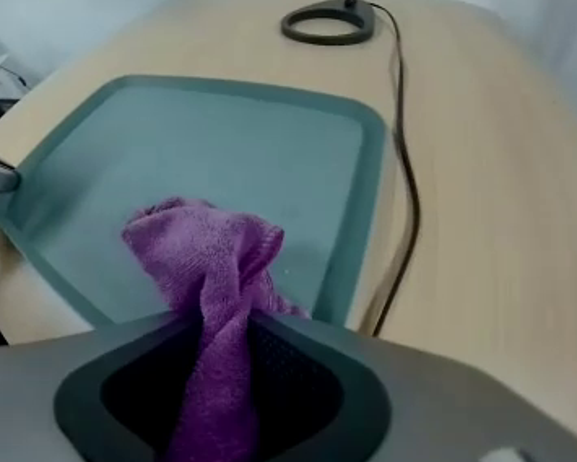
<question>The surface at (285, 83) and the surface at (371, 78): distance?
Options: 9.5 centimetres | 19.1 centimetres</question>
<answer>9.5 centimetres</answer>
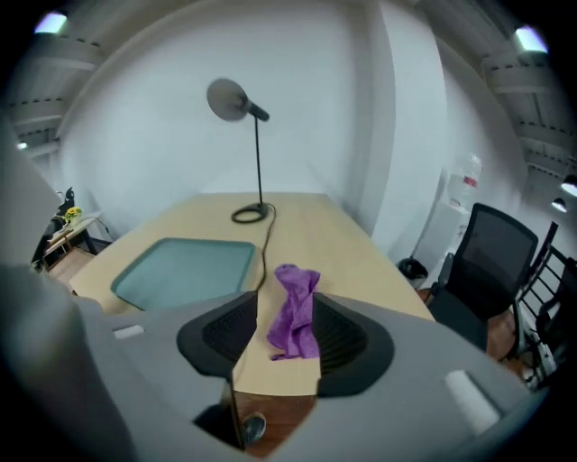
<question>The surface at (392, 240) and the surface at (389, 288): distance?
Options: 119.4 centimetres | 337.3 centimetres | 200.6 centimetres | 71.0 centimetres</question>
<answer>71.0 centimetres</answer>
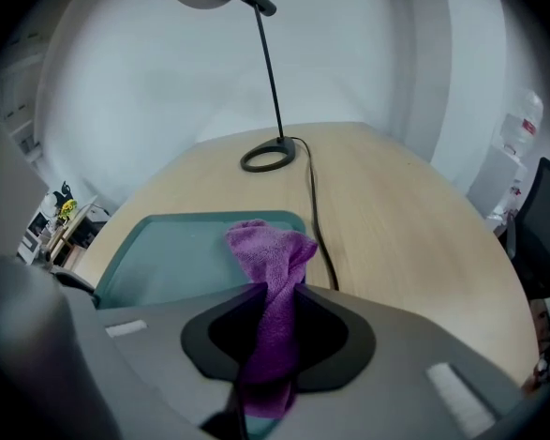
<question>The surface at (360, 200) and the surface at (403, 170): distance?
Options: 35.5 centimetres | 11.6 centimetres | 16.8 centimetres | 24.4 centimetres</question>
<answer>16.8 centimetres</answer>
